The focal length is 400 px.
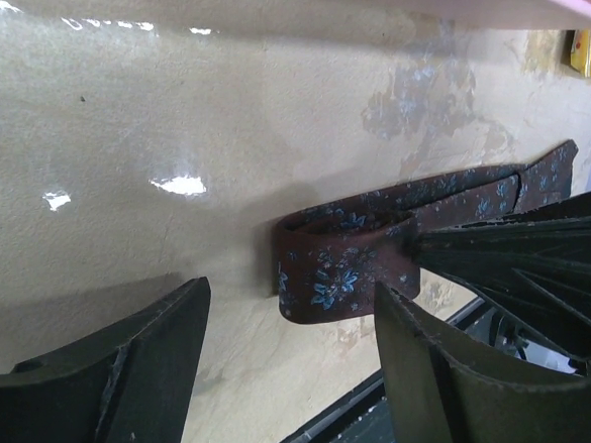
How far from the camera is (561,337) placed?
15.3cm

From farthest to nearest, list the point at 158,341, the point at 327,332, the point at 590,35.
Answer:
1. the point at 590,35
2. the point at 327,332
3. the point at 158,341

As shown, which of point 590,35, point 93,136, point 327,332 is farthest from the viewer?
point 590,35

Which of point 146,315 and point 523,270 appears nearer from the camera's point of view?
point 146,315

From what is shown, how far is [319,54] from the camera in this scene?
17.3 centimetres

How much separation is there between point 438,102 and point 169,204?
18.8 cm

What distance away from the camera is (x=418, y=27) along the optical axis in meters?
0.215

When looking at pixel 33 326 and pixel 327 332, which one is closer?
pixel 33 326

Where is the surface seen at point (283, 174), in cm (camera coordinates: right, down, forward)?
(-0.5, -2.1, 17.7)

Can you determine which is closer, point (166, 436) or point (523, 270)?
point (166, 436)

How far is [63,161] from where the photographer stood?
11.8 cm

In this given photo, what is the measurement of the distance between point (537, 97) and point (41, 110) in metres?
0.407

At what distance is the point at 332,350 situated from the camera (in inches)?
9.54

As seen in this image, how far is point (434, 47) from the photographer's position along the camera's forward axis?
23.1 centimetres

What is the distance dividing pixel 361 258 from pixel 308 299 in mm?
28

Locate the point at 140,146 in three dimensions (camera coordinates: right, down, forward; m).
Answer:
(-0.051, -0.025, 0.132)

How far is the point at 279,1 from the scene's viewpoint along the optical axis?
0.499 ft

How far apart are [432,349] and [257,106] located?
0.116 metres

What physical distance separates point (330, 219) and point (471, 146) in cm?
16.7

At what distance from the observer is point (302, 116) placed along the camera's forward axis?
176mm

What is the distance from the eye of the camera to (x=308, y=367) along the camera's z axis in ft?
0.756

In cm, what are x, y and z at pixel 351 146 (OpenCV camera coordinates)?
(2.9, -3.9, 20.4)
